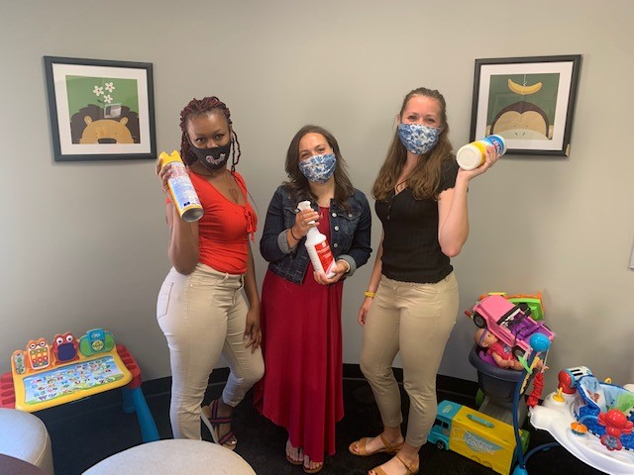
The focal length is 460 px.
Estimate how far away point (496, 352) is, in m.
1.950
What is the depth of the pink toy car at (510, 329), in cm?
196.8
